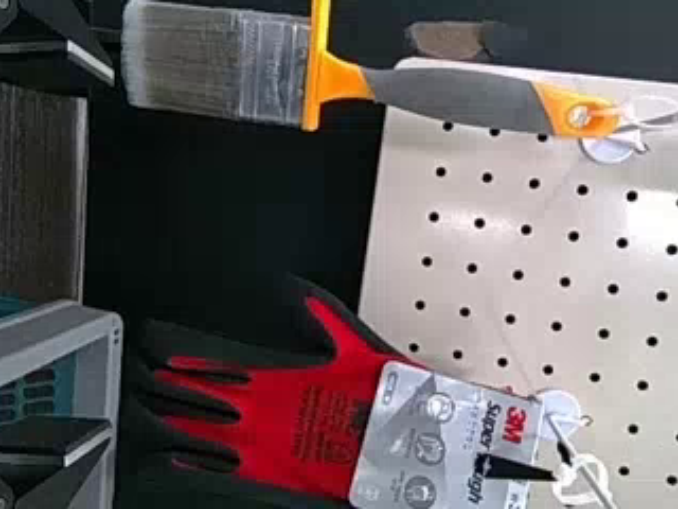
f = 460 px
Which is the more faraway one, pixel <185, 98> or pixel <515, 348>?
Pixel <515, 348> is the farther one.

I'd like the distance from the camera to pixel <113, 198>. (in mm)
Looks like 379 mm.

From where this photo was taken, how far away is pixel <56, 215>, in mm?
Roughly 383 mm from the viewpoint.

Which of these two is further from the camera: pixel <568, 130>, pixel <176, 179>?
Pixel <176, 179> is the more distant one.

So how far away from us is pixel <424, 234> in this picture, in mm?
The camera is 322 mm from pixel <424, 234>.

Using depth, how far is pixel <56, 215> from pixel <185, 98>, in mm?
About 217 mm, straight-line.

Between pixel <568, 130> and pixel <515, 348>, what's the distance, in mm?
That's roughly 164 mm.

